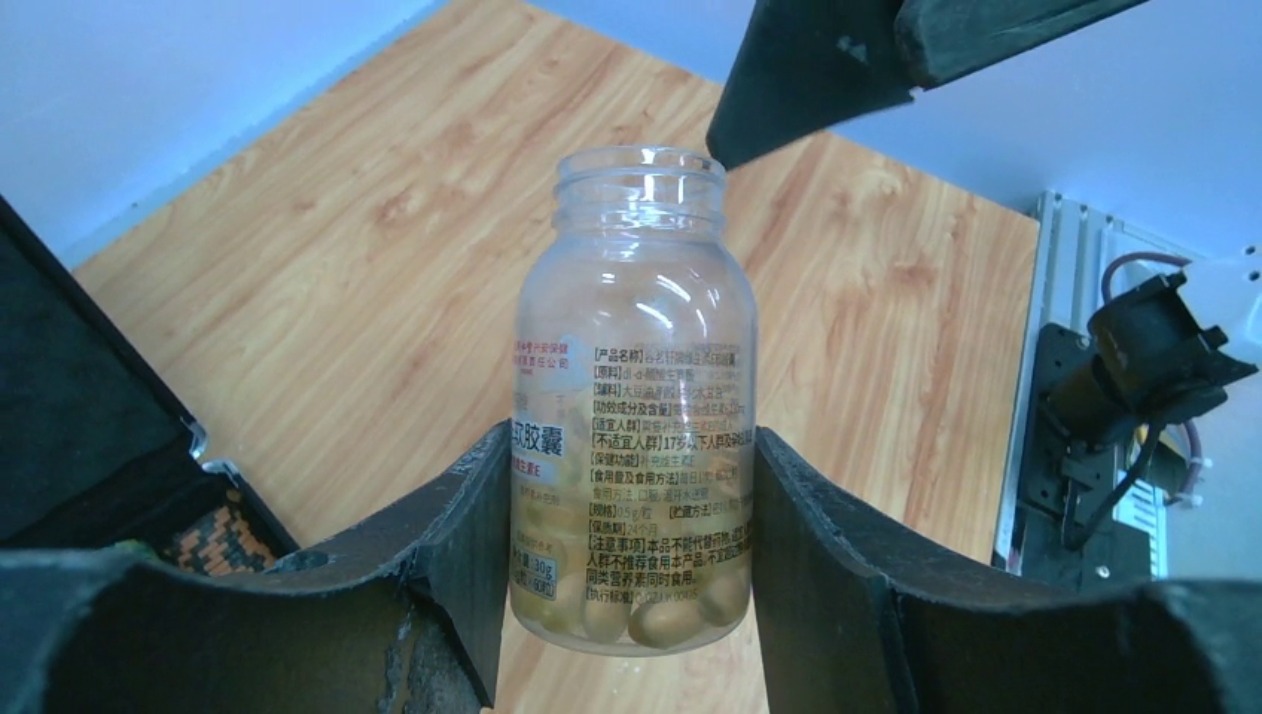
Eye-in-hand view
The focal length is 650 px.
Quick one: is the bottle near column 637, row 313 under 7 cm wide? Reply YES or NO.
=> YES
